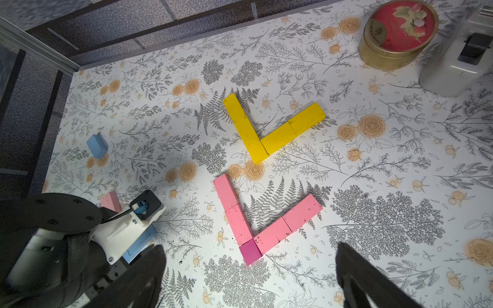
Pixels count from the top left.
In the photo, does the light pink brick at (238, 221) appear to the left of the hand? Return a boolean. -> true
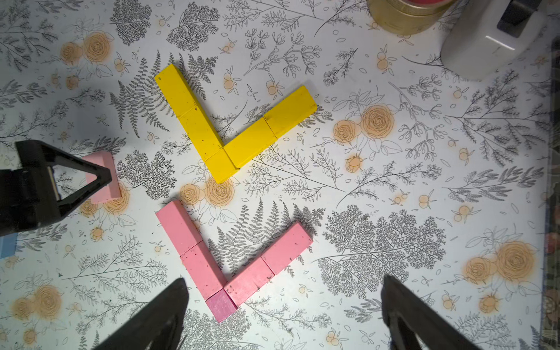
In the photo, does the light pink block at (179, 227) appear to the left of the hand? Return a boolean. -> true
